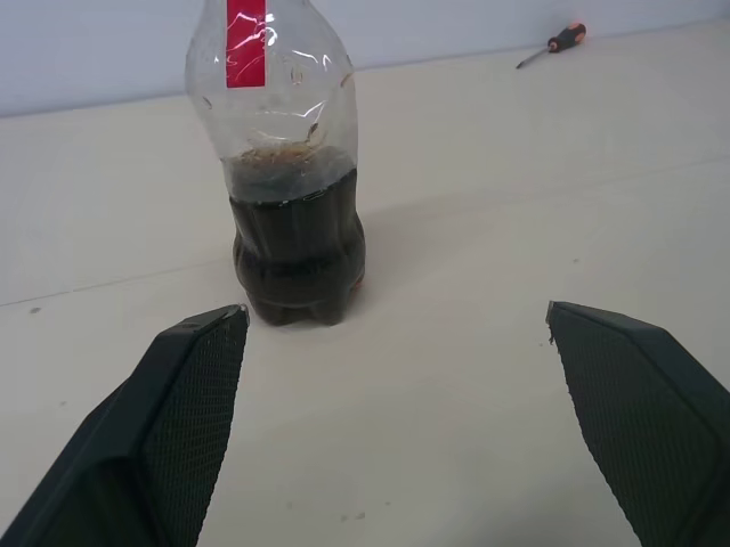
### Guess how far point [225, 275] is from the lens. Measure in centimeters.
roughly 24.3 cm

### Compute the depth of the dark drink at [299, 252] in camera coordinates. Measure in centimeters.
roughly 20.8 cm

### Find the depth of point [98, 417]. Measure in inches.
roughly 2.4 in

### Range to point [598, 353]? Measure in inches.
roughly 3.3 in

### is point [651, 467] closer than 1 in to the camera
no

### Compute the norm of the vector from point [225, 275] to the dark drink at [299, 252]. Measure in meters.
roughly 0.058 m

